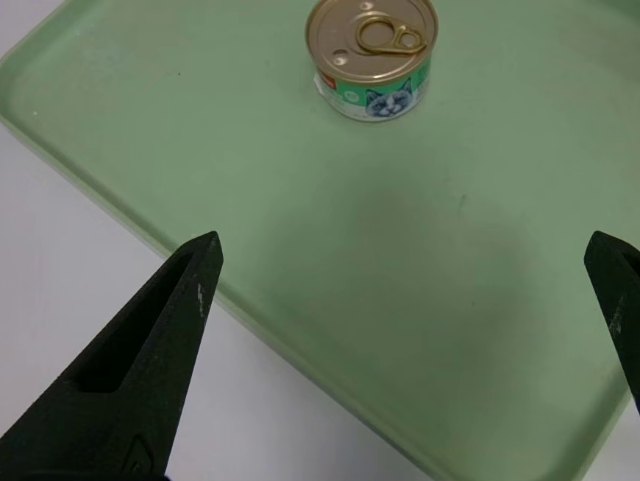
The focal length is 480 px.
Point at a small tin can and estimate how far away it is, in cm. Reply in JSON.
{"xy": [371, 35], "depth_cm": 23.3}
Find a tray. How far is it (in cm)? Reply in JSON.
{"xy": [603, 118], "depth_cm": 24.7}
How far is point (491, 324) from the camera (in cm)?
22.0
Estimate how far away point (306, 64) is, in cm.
27.4
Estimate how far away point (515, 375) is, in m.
0.21
